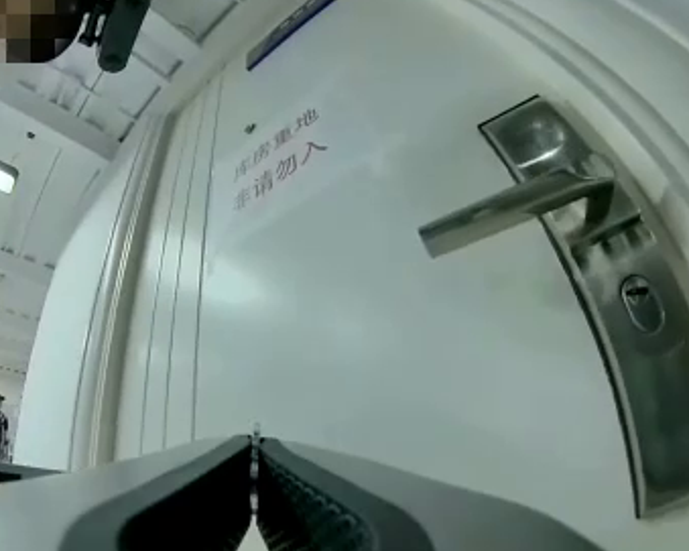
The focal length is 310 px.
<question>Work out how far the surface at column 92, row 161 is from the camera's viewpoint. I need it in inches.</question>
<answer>52.6 in.</answer>
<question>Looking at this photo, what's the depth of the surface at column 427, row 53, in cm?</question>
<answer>36.1 cm.</answer>
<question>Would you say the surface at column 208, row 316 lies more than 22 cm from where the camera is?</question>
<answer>Yes.</answer>
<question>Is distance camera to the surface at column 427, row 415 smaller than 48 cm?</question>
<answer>Yes.</answer>
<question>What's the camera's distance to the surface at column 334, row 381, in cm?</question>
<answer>27.6 cm.</answer>
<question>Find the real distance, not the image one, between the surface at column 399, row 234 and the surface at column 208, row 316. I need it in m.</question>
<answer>0.290 m.</answer>
